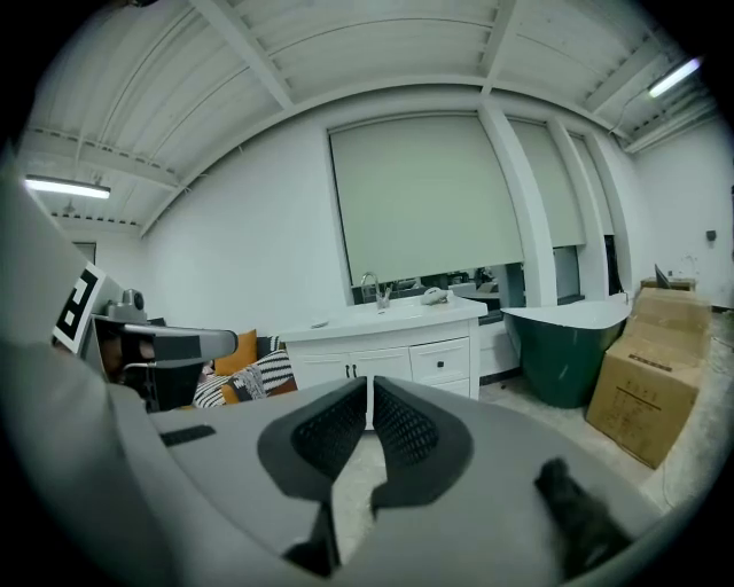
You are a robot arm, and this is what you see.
the drawers seen at [447, 369] z distance from camera = 0.8 m
d(the drawers seen at [447, 369], the surface at [455, 212]) = 1.3 m
measured depth of the surface at [352, 137] = 1.4 m
estimated depth of the surface at [487, 233] = 1.3 m
